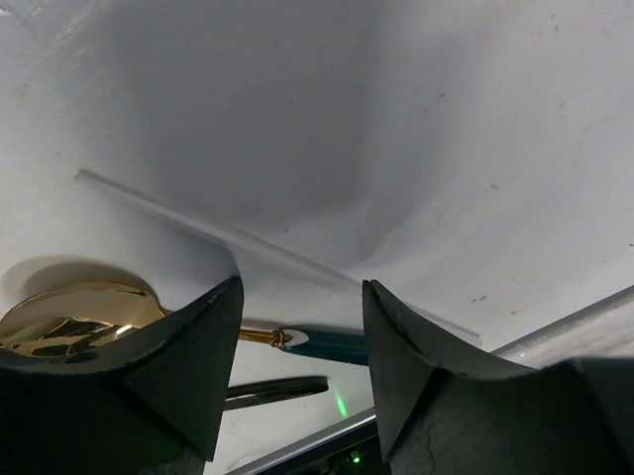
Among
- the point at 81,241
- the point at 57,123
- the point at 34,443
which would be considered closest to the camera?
the point at 34,443

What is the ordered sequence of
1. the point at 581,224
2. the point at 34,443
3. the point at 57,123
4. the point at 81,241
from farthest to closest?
the point at 581,224
the point at 81,241
the point at 57,123
the point at 34,443

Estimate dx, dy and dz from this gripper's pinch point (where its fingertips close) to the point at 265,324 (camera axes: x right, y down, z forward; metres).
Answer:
(-0.016, 0.020, 0.026)

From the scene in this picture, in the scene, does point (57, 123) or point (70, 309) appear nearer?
point (57, 123)

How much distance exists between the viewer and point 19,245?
4.48 inches

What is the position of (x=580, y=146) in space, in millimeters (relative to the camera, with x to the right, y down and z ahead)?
(97, -34, 140)

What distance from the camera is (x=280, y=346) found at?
179 mm

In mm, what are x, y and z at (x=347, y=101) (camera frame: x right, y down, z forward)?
(9, -38, 105)

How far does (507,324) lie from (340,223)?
16.0cm

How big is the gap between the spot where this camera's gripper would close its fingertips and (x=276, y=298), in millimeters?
18

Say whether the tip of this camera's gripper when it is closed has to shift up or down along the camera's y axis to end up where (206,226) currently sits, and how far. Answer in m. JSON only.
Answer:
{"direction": "up", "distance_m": 0.022}

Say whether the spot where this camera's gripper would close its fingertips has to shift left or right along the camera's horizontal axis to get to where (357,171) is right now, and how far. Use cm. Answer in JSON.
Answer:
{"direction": "right", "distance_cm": 1.9}

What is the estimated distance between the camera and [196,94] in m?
0.094

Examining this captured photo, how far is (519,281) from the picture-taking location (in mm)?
203

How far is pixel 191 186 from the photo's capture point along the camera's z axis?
113 mm

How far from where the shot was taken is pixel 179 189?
11.3 centimetres

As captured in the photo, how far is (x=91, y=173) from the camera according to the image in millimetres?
103

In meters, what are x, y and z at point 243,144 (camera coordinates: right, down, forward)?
(-0.020, -0.026, 0.107)

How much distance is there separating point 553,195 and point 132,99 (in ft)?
0.511

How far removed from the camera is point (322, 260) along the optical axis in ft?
0.500

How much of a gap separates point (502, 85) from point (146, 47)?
0.097m

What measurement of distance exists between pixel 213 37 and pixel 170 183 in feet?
0.140

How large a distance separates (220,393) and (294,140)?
0.268 ft

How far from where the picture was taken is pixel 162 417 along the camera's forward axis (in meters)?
0.078

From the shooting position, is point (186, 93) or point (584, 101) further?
point (584, 101)

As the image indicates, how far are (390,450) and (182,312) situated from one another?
6.5 centimetres
